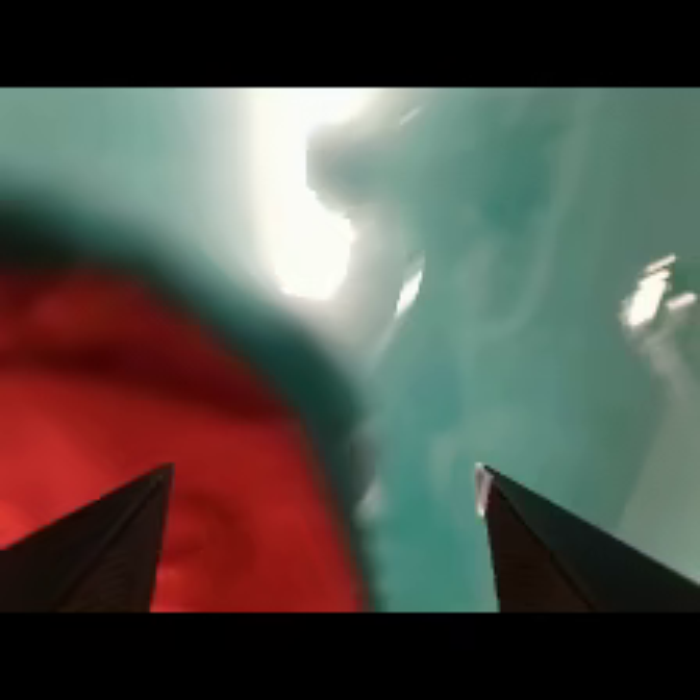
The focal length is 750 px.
| camera-to-spot at pixel (x=179, y=373) distance | 0.248 meters. |
| spatial distance the spot at pixel (x=220, y=332) to the spot at pixel (x=239, y=264) | 0.027 meters. |
| how much farther the spot at pixel (x=239, y=264) is than the spot at pixel (x=595, y=135) | 0.039 meters. |
